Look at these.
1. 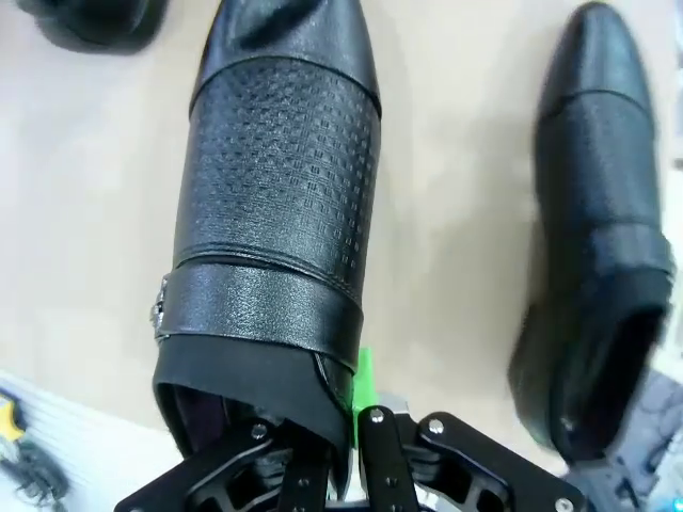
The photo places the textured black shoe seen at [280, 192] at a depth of 10.8 centimeters.
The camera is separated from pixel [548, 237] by 19.5 centimeters.
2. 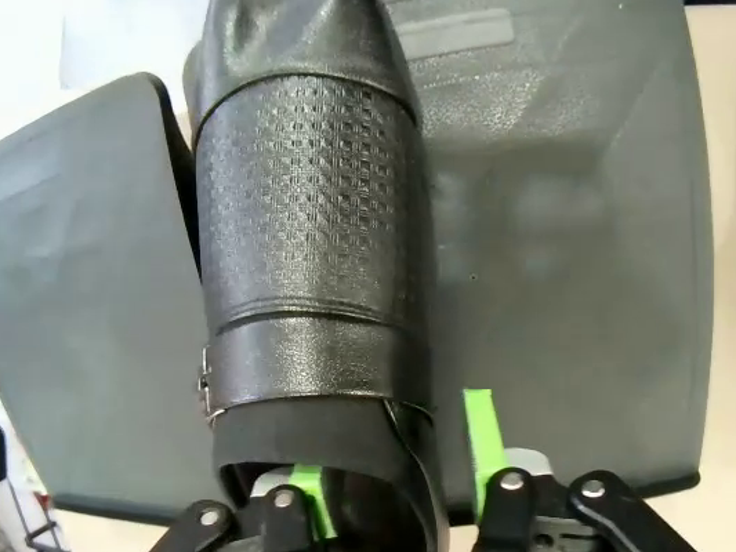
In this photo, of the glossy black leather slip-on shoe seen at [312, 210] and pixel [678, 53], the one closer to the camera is the glossy black leather slip-on shoe seen at [312, 210].
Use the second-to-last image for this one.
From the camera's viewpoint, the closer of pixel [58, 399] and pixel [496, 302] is pixel [496, 302].
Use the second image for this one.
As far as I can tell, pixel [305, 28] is 12.9 centimeters from the camera.
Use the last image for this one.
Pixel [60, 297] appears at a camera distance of 24.1 centimeters.
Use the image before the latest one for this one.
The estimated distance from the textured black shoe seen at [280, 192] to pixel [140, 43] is 19.8 centimeters.
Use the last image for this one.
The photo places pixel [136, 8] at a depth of 139.7 centimeters.
